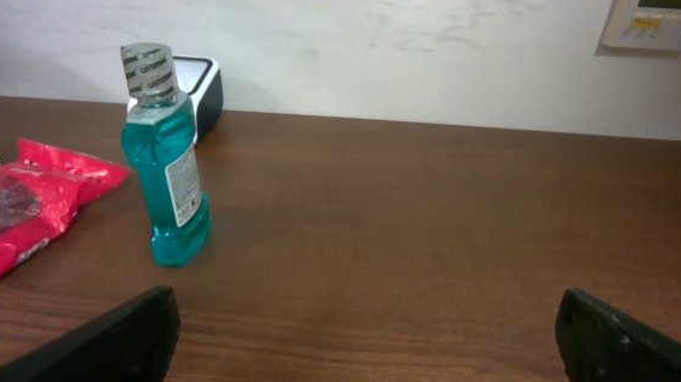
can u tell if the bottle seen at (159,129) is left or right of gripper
left
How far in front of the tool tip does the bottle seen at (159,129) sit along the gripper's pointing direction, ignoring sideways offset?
7.3 inches
